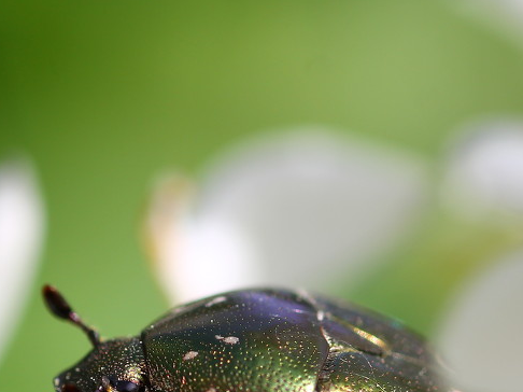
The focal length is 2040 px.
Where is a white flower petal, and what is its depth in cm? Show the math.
Location: (285, 213)
Edges: (154, 250), (423, 178)
Apparent size = sqrt((423 - 154)^2 + (250 - 178)^2) = 278 px
Real size ≈ 1.2 cm
Distance = focal length * real size / apparent size = 2040 * 1.2 / 278 = 8.8 cm
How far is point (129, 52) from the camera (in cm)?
11.6
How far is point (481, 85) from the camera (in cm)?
11.6
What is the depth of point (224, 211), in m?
0.085
